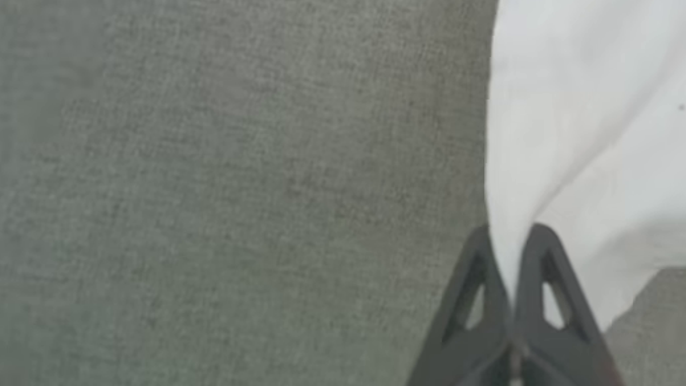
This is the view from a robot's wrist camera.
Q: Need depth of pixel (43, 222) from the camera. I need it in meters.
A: 0.178 m
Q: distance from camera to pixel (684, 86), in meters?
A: 0.144 m
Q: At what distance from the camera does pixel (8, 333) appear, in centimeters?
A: 17.7 cm
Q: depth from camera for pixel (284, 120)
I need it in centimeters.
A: 17.9 cm
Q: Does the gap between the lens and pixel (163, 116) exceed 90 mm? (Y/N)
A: Y
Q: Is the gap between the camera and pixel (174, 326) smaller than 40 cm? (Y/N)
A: Y
